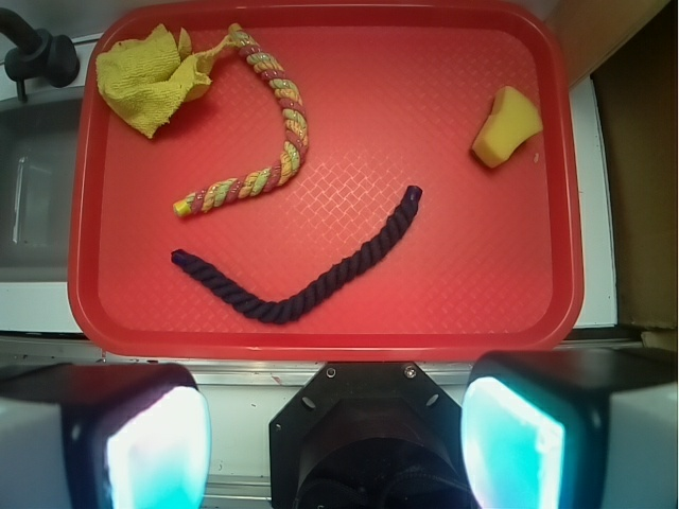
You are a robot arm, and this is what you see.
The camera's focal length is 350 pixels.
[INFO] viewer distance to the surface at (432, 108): 284mm
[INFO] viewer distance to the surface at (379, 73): 287mm
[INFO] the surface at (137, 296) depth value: 279mm
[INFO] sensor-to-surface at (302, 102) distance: 286mm
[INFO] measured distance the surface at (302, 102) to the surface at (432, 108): 107mm
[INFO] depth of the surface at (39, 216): 301mm
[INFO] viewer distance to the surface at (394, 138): 282mm
